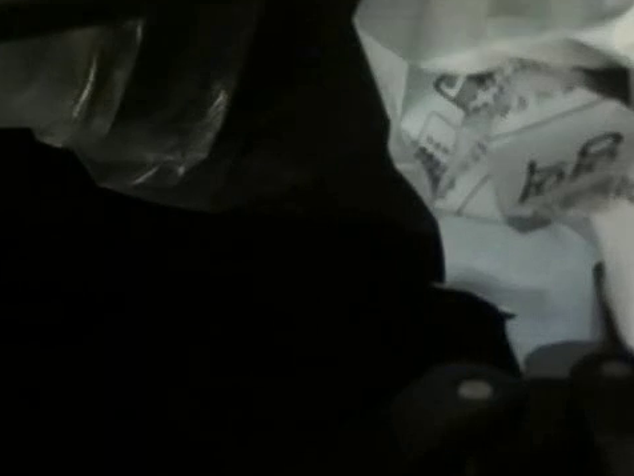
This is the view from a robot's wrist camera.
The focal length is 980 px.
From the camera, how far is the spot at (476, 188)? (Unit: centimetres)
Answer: about 14.7 cm
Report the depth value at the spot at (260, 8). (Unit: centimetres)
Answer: about 33.5 cm
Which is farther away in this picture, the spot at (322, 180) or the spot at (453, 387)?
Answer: the spot at (322, 180)
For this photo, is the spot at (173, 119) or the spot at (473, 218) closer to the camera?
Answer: the spot at (473, 218)
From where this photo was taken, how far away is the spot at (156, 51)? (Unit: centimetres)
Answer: about 30.6 cm
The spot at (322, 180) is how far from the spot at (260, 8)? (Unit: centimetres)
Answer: about 10.0 cm
